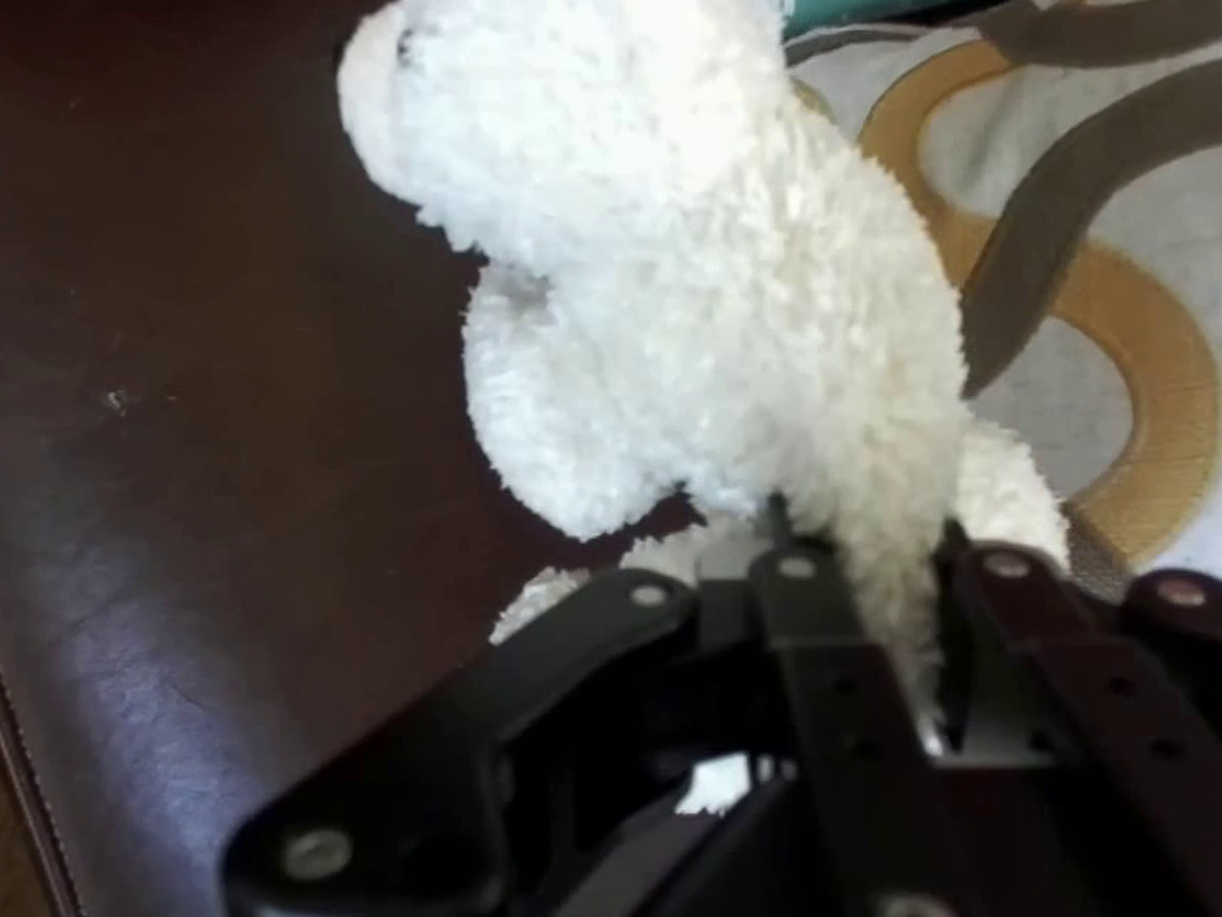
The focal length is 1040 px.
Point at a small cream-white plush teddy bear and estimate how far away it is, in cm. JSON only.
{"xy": [714, 345], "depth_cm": 15.1}
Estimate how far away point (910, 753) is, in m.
0.087
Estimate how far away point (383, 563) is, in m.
0.364
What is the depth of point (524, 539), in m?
0.369
